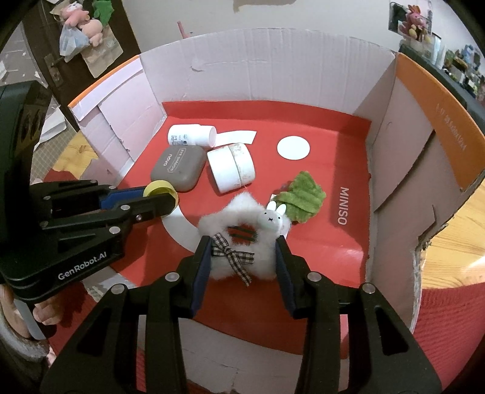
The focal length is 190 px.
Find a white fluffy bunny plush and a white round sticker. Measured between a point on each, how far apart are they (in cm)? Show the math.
White fluffy bunny plush: pixel (242, 224), depth ≈ 12.5 cm
White round sticker: pixel (293, 148), depth ≈ 17.4 cm
Difference in the image plane ≈ 8.2 cm
Depth difference = 17.4 − 12.5 = 4.9 cm
Total distance = √(difference in the image plane² + depth difference²) = √(8.2² + 4.9²) = 9.6 cm
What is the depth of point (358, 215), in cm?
12.6
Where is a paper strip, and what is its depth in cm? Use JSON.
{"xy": [236, 138], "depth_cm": 19.5}
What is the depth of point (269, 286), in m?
0.11
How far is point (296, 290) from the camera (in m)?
0.07
